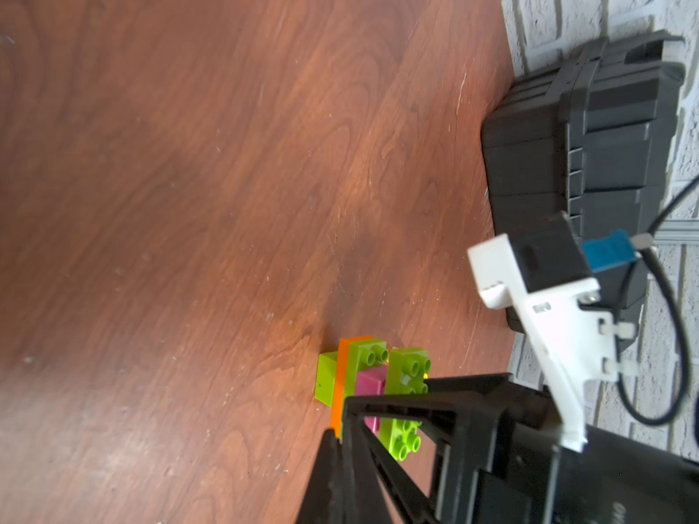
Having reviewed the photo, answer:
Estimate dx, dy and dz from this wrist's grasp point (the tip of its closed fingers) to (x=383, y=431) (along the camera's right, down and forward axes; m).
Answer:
(0.023, 0.045, 0.085)

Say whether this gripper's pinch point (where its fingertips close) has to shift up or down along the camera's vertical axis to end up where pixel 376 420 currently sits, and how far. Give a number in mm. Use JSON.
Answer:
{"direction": "down", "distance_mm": 39}

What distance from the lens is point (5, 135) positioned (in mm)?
104

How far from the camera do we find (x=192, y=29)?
0.145 metres

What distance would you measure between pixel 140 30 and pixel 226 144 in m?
0.053

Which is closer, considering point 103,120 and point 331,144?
point 103,120

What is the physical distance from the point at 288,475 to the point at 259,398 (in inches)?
2.64

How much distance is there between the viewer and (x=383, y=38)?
247 millimetres

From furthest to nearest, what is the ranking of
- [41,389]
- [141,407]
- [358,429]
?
[141,407], [41,389], [358,429]

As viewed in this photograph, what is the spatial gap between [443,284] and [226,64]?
30.2 centimetres

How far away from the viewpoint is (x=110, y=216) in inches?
4.99

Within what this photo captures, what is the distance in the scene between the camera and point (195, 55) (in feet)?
0.482

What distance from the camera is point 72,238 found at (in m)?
0.118

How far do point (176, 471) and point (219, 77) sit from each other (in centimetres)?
19.8

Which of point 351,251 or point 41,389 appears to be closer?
point 41,389

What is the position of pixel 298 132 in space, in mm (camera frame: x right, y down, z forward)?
(-34, -79, 194)

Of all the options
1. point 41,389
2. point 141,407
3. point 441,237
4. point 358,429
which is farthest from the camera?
point 441,237

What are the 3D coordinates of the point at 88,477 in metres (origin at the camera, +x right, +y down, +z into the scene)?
(-0.117, 0.091, 0.126)

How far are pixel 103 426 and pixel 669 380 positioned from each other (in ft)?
2.765

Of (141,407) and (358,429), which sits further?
(141,407)

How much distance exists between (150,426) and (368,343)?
0.132 metres

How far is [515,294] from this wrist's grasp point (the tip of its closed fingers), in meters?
0.104

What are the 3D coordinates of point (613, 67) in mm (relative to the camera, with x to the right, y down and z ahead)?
(299, -207, 346)

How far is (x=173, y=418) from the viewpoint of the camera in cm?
15.0

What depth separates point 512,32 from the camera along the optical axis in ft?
1.482

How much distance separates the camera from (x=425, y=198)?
31.6 centimetres

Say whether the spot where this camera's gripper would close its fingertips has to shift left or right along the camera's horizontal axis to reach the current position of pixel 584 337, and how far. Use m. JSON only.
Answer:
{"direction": "right", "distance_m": 0.111}
